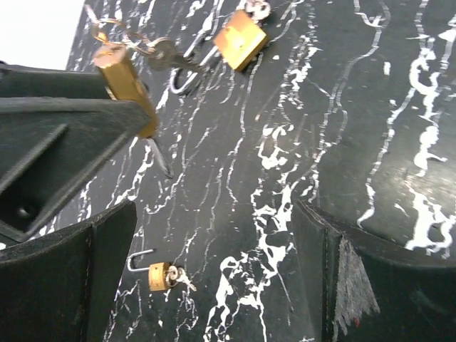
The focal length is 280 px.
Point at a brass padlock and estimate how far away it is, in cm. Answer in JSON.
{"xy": [241, 39], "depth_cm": 28.3}
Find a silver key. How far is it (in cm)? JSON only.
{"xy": [164, 56], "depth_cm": 15.2}
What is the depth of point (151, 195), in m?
0.362
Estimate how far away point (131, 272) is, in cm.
36.7
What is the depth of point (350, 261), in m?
0.084
